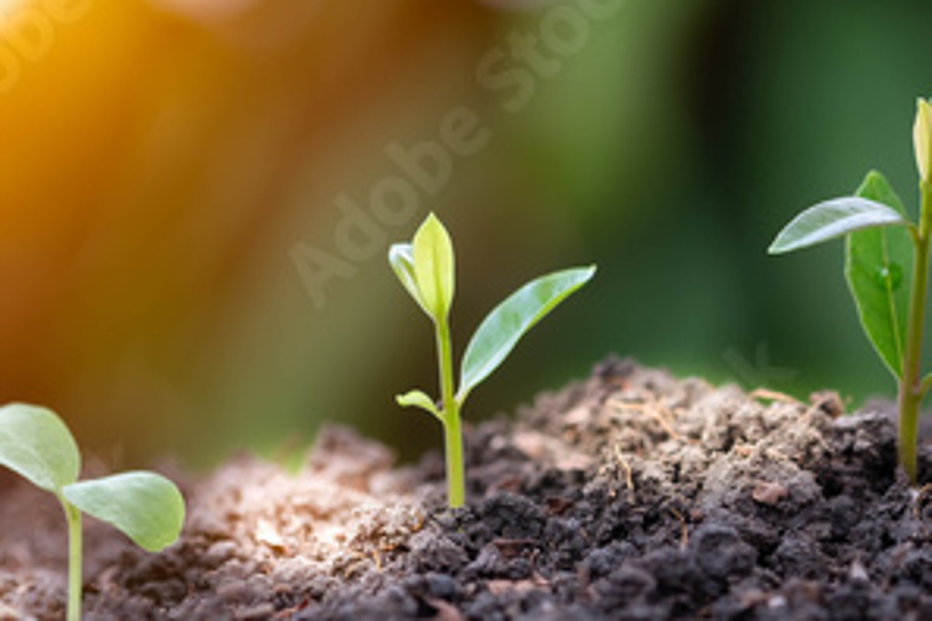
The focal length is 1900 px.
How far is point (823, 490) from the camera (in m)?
0.39
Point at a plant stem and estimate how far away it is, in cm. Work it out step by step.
Location: (914, 337)
Opposite edges: (908, 481), (930, 177)
Size in pixels = sqrt((930 - 908)^2 + (481 - 177)^2) = 305 px
Actual size ≈ 6.1 cm
Distance = focal length * actual size / size in pixels = 1900 * 6.1 / 305 = 38.0 cm
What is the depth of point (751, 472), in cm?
38.6
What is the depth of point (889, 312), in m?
0.39
